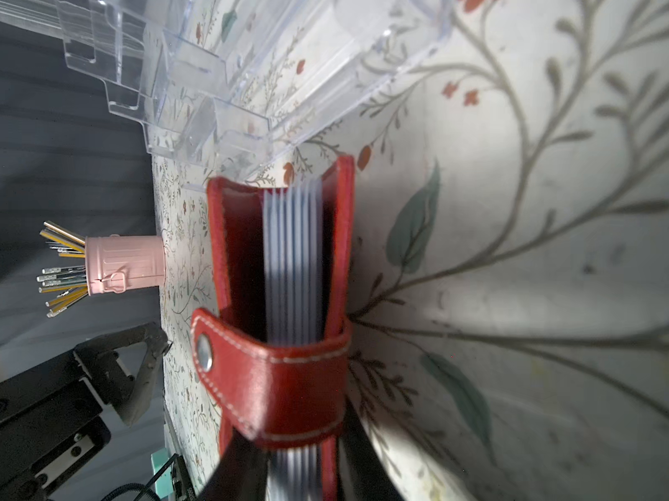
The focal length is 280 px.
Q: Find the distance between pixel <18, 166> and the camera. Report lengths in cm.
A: It's roughly 45 centimetres from the lens.
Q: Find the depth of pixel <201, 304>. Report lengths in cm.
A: About 30 centimetres.
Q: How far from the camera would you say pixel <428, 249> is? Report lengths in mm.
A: Approximately 86 millimetres.
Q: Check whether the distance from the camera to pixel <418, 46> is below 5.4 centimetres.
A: No
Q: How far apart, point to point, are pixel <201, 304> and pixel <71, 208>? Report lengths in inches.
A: Roughly 17 inches.
